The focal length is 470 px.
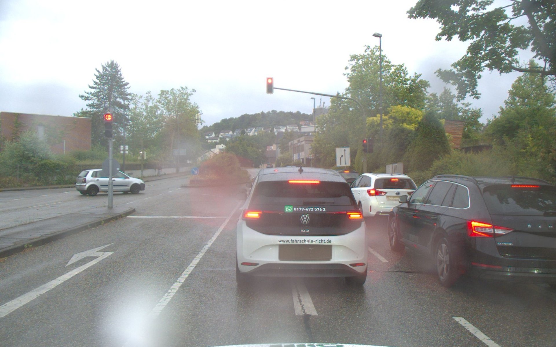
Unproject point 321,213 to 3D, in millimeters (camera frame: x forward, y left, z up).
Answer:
(5727, -481, -501)

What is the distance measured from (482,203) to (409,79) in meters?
54.9

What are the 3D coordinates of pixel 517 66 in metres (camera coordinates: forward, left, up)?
(15.61, -7.85, 3.33)

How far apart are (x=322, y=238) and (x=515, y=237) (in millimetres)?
2253

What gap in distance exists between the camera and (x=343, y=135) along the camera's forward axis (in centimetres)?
4608

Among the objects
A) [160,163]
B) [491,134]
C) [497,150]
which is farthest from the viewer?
[160,163]

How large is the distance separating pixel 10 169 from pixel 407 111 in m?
37.7

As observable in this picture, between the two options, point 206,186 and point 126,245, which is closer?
point 126,245

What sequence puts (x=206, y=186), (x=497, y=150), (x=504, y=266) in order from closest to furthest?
(x=504, y=266), (x=497, y=150), (x=206, y=186)

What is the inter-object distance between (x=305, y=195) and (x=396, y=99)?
5260cm

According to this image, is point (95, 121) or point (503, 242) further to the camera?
point (95, 121)

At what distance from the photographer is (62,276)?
669cm

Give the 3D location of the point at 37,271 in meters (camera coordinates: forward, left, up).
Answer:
(6.97, 3.66, -1.43)

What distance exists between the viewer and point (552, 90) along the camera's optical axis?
14.9 meters

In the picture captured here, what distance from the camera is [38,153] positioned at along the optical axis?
41.0m

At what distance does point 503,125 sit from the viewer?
2336 centimetres

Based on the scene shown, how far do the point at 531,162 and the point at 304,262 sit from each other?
886cm

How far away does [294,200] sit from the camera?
19.0 ft

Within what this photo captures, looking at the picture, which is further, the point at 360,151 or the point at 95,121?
the point at 95,121

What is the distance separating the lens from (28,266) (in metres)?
7.42

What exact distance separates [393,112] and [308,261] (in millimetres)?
47165

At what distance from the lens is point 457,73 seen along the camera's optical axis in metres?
15.8

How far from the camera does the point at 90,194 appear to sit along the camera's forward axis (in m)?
28.1
